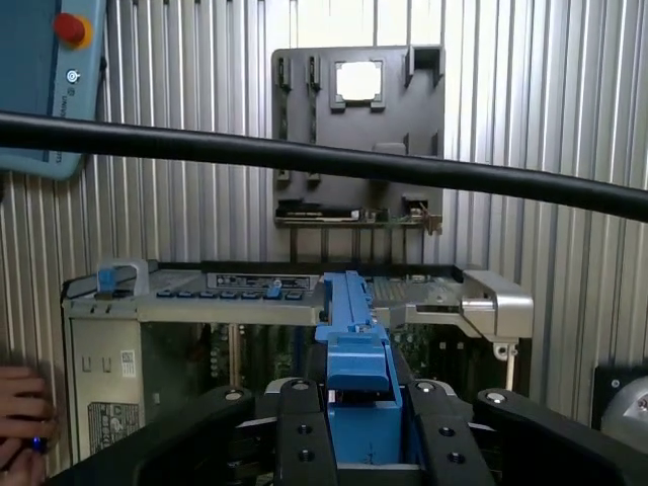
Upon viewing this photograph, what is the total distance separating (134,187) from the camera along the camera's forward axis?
20.26 inches

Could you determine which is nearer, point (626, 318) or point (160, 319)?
point (160, 319)

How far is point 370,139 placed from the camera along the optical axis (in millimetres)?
483

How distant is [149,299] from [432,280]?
0.301 meters

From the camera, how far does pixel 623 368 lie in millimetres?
492

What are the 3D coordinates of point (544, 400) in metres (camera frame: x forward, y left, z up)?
(0.504, -0.282, -0.196)

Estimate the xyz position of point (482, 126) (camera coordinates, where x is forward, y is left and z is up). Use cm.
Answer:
(47.6, -19.1, 14.6)

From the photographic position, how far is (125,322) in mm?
359

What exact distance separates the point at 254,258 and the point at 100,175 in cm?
23.0

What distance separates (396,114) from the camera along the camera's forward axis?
1.565 ft

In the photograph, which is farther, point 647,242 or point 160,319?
point 647,242

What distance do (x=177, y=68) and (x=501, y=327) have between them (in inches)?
18.51

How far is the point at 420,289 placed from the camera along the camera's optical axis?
0.413m

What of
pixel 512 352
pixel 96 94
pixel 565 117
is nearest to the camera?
pixel 512 352

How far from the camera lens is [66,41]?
44.9cm

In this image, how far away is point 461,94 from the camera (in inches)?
18.68
